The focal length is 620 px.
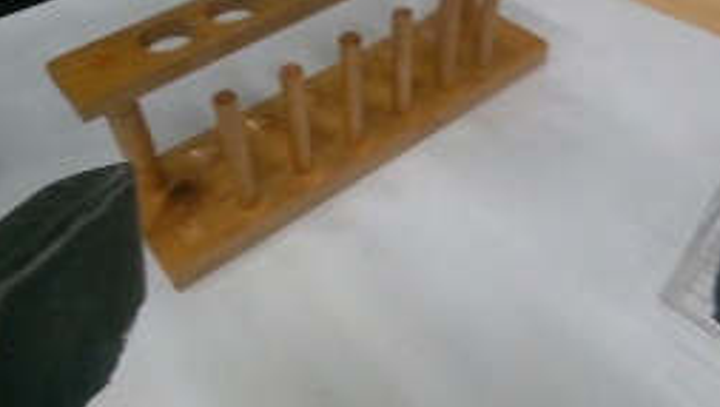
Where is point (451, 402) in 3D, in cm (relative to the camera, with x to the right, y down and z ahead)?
(3.3, 7.1, 22.8)

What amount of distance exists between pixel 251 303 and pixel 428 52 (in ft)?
0.566

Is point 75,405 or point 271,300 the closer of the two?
point 75,405

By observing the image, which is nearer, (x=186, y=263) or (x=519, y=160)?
(x=186, y=263)

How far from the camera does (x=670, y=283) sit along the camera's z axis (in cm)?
25.1

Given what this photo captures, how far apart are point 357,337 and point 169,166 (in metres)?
0.123

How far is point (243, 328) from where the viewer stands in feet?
0.830

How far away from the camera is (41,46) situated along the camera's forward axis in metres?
0.397

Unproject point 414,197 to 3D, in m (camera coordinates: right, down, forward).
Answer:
(0.026, -0.003, 0.294)

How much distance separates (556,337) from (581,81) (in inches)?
6.55

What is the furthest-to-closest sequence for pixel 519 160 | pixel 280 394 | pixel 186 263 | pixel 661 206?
pixel 519 160, pixel 661 206, pixel 186 263, pixel 280 394

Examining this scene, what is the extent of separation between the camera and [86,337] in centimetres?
7.4

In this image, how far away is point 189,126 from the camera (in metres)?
0.336

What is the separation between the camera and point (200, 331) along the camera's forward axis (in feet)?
0.831

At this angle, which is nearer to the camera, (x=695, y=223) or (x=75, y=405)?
(x=75, y=405)

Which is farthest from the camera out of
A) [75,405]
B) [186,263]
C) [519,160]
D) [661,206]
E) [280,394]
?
[519,160]

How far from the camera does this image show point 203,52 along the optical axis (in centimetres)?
23.9

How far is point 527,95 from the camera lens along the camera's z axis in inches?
13.36

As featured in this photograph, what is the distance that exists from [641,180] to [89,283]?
277mm

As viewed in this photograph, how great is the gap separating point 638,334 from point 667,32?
0.218 metres

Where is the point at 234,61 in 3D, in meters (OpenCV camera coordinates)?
(-0.076, -0.087, 0.372)

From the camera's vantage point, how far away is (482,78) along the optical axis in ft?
1.073

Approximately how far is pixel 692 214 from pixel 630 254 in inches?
1.60
